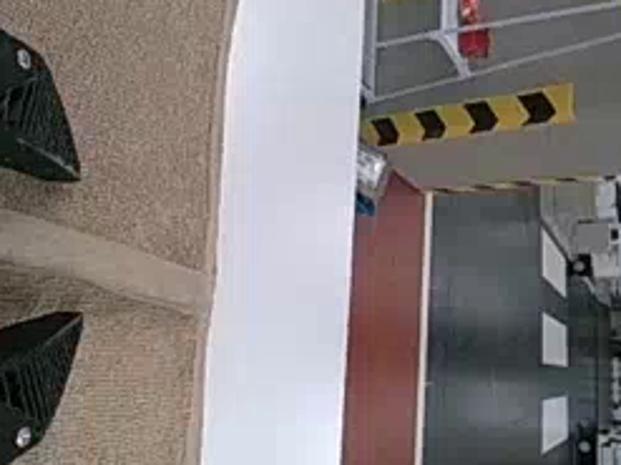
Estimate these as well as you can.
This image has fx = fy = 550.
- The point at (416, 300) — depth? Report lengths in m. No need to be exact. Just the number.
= 2.97
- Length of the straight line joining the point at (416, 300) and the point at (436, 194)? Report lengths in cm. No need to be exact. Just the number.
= 70
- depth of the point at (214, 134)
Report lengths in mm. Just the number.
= 274
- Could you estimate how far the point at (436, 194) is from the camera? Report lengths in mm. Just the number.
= 3310
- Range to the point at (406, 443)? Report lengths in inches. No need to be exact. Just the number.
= 110
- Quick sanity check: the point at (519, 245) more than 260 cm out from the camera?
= Yes
